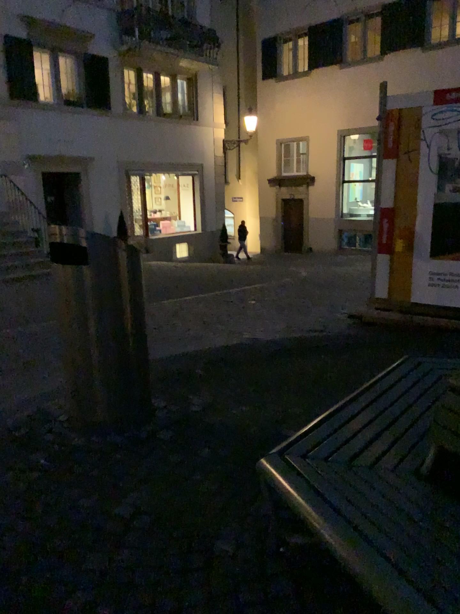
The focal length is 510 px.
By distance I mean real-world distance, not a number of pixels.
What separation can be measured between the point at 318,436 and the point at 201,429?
1.16m

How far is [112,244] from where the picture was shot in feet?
8.80

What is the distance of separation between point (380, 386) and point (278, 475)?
0.99 meters

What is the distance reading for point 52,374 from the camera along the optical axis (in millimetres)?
4051

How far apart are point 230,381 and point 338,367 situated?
88 centimetres

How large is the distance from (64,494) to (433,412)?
5.52ft

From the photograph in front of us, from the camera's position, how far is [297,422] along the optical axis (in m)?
3.04

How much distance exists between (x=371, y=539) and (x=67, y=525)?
1318 millimetres

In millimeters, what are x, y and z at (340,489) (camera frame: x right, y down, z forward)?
(353, 599, 1614)

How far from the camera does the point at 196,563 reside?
73.1 inches

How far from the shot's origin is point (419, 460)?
182cm

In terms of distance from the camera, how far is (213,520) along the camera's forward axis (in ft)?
6.87

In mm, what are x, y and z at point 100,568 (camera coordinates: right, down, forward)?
(-471, 982, 1867)

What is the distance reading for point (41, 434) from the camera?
285 cm

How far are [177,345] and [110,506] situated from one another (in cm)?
251

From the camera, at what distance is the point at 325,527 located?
1418 mm

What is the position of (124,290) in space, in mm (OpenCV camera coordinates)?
(-565, -54, 2754)

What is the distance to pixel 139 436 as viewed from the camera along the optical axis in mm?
2863
